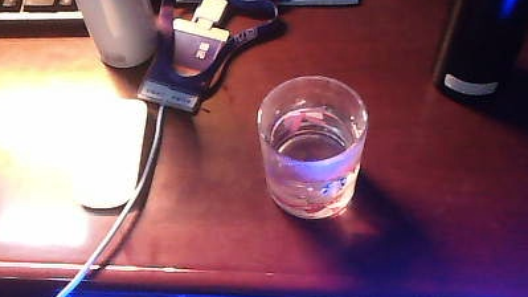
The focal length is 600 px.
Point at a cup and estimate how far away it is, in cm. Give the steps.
Pixel: (312, 143)
Edge pixels: (304, 76), (328, 217)
Size in pixels = √((328 - 304)² + (217 - 76)²) = 143 px
Physical size ≈ 11.5 cm
Distance = focal length · physical size / size in pixels = 600 · 11.5 / 143 = 48.3 cm
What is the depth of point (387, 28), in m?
0.60
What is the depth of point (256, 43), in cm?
60.2
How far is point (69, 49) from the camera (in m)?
0.62
